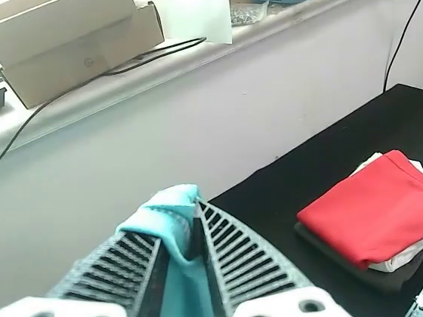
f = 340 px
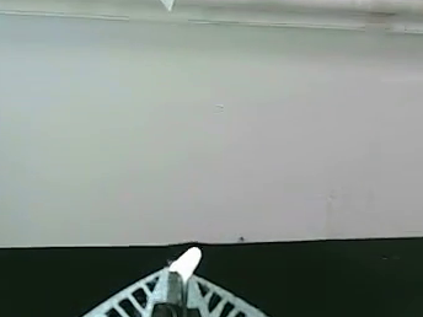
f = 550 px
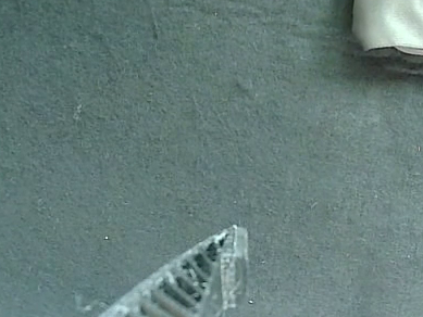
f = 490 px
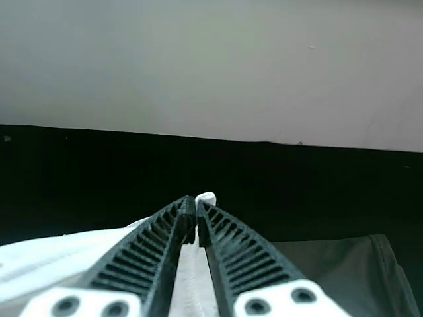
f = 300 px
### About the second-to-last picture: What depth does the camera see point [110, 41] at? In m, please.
It's 0.268 metres away.

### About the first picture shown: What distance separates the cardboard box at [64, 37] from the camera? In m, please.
It's about 0.373 metres away.

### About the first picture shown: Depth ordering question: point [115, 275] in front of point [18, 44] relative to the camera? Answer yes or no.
Yes.

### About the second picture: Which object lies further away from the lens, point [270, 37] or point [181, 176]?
Looks like point [181, 176].

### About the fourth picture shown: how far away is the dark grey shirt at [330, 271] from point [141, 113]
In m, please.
About 0.297 metres, straight-line.

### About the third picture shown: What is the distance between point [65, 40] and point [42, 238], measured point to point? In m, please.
0.104 metres or so.

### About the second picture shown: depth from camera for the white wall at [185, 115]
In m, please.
Close to 0.452 metres.

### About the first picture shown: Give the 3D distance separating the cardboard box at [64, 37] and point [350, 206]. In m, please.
My estimate is 0.396 metres.

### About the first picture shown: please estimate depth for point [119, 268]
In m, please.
Close to 0.090 metres.

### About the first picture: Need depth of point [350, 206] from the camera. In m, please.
Approximately 0.440 metres.

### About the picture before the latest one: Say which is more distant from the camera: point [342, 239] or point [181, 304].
It's point [342, 239].

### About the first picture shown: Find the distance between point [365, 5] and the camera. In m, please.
About 0.652 metres.

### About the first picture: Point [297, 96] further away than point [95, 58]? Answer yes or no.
Yes.

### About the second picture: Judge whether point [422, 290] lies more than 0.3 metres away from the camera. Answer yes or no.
Yes.

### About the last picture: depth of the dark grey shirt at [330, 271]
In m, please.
Approximately 0.314 metres.

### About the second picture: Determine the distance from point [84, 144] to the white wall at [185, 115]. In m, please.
Straight line: 0.086 metres.

